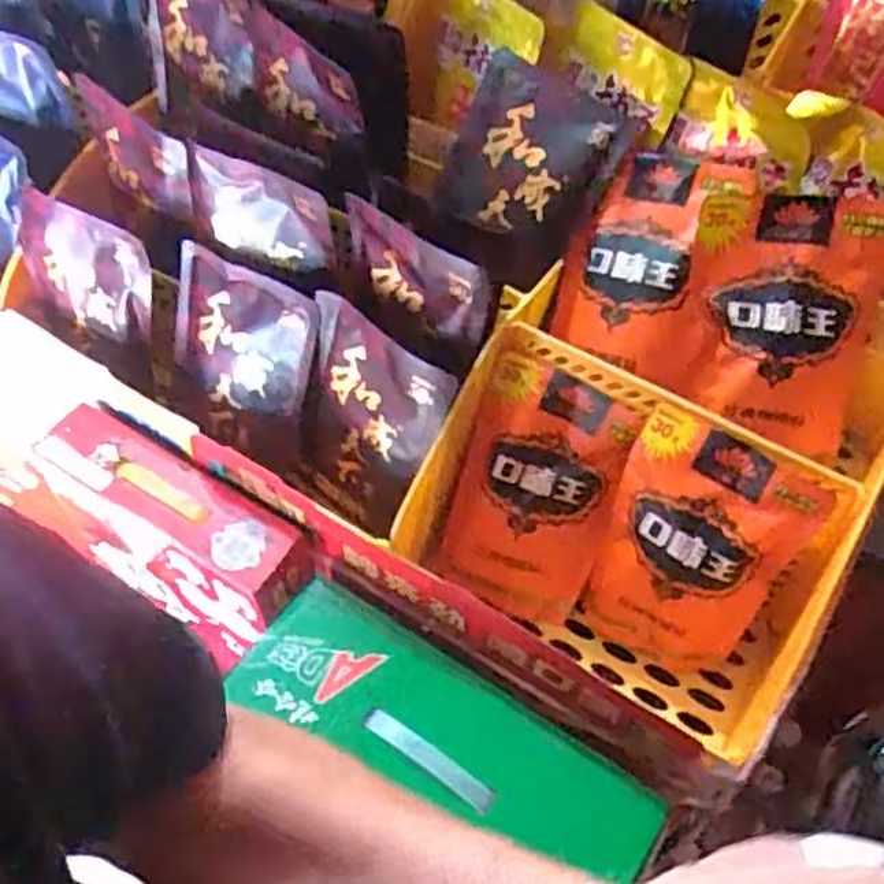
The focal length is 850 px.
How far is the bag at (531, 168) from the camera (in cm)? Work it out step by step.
Opposite edges: (573, 83), (470, 262)
True span ≈ 17.9 cm
Apparent span = √((573 − 470)² + (262 − 83)²) = 207 px
Distance = focal length × true span ÷ apparent span = 850 × 17.9 ÷ 207 = 73.5 cm
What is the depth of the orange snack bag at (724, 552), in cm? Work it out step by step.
Opposite edges: (745, 441), (635, 653)
True span ≈ 18.7 cm
Apparent span = √((745 − 635)² + (653 − 441)²) = 239 px
Distance = focal length × true span ÷ apparent span = 850 × 18.7 ÷ 239 = 66.5 cm
